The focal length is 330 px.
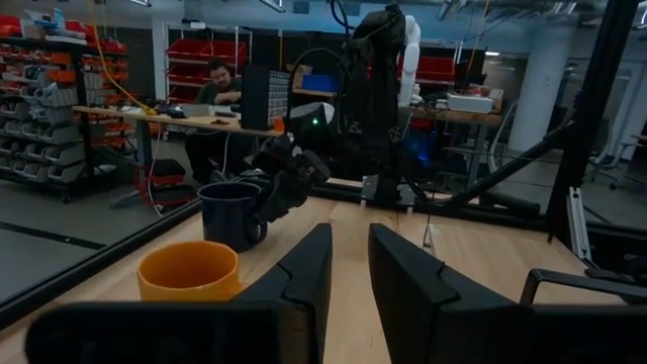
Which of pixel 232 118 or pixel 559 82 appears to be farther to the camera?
pixel 559 82

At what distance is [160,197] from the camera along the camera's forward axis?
2.883 meters

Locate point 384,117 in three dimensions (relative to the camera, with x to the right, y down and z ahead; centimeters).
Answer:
(11.2, -12.8, 62.3)

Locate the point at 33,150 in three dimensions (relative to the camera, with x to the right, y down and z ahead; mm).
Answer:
(-2595, -311, 2880)

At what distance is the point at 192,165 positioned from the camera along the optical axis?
2.861 metres

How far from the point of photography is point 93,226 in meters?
2.443

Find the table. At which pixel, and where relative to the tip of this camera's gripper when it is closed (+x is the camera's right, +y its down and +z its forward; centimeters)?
(202, 120), offset (-93.3, -50.1, 234.0)

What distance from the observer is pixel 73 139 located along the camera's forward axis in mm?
2924

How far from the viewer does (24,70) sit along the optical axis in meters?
2.740

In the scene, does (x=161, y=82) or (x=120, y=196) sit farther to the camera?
(x=161, y=82)

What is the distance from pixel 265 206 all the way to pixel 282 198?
29 mm

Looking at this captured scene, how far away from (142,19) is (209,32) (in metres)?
1.053

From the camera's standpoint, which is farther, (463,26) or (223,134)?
(463,26)

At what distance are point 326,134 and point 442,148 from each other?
2660 millimetres

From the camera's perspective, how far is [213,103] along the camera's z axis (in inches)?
113.73

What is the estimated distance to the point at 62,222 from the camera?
2450mm

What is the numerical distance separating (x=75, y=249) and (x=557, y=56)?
5848mm

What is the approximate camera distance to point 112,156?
3.299 meters
